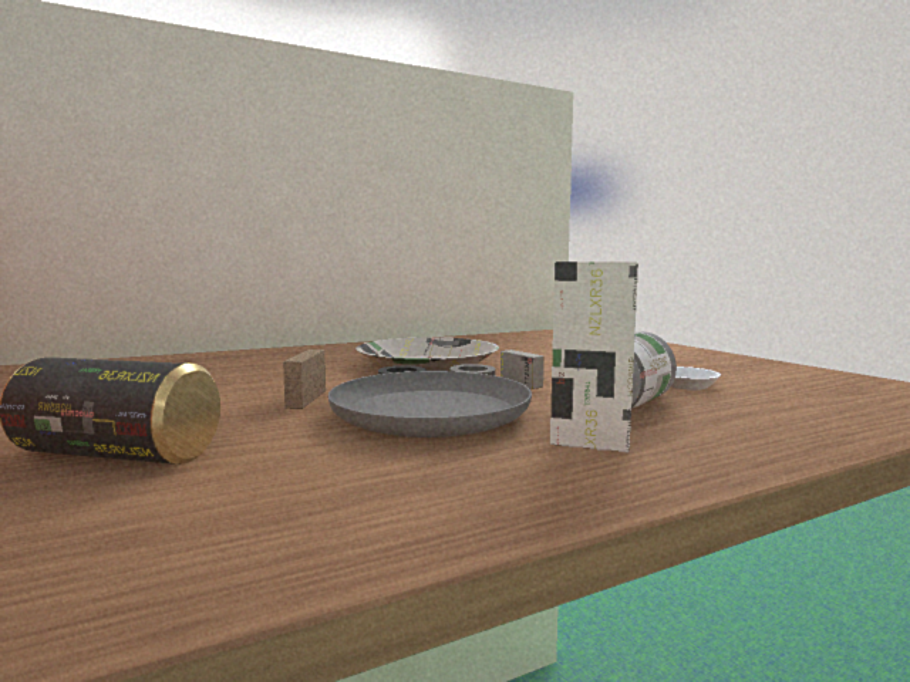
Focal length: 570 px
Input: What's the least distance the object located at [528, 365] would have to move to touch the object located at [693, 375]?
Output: 0.124 m
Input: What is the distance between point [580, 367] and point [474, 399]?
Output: 0.148 m
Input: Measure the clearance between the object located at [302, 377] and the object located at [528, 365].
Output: 0.190 m
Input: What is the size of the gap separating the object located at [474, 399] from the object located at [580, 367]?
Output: 0.023 m
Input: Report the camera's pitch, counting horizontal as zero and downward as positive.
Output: 8°
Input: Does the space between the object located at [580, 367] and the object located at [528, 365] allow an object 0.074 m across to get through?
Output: Yes
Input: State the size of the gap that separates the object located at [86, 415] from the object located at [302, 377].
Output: 0.104 m
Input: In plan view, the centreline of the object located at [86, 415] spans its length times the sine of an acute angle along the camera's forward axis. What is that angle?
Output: 12°
